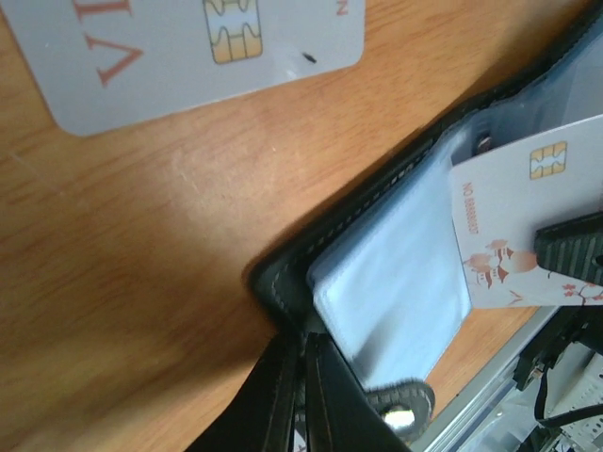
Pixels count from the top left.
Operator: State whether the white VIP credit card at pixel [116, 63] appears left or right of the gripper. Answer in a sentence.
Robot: Relative to the end effector, the white VIP credit card at pixel [116, 63] falls on the left.
